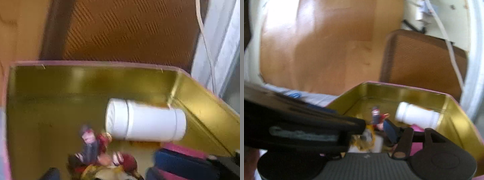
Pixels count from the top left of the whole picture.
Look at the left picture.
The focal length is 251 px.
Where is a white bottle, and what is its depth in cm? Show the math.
Location: (146, 120)
Endpoints: (105, 117), (186, 128)
Size in pixels = sqrt((186 - 105)^2 + (128 - 117)^2) = 82 px
Real size ≈ 11.3 cm
Depth = focal length * real size / size in pixels = 251 * 11.3 / 82 = 34.6 cm
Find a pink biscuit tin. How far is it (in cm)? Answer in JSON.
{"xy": [94, 74], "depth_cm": 39.0}
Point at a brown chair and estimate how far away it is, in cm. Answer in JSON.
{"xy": [124, 7], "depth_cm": 37.8}
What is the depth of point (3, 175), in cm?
24.7
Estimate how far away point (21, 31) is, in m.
0.339
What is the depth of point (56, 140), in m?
0.316
